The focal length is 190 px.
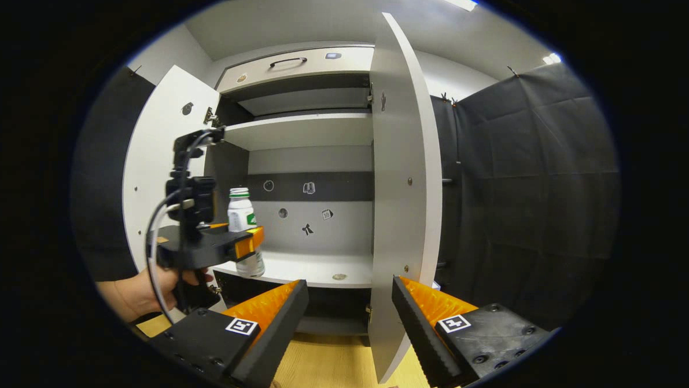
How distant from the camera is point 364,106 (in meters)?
0.628

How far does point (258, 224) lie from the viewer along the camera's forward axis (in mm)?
701

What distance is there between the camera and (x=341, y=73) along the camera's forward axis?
1.296 ft

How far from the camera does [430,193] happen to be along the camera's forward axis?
0.134m

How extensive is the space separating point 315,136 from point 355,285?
1.622ft

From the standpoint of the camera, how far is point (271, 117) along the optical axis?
2.210ft

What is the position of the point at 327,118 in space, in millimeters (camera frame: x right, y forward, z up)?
(-41, 412, 207)

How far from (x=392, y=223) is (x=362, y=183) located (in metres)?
0.453

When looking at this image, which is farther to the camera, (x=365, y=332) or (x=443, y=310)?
(x=365, y=332)

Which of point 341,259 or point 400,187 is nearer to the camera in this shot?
point 400,187

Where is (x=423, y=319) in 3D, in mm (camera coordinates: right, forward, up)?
(43, 72, -77)

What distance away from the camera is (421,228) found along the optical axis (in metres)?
0.141

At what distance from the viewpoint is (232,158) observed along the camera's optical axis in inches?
22.37

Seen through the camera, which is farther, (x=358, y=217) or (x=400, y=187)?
(x=358, y=217)

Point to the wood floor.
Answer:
(327,370)

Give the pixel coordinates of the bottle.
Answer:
(240, 212)

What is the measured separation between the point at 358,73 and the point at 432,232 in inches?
18.64

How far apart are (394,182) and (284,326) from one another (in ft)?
0.679

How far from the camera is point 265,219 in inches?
27.53
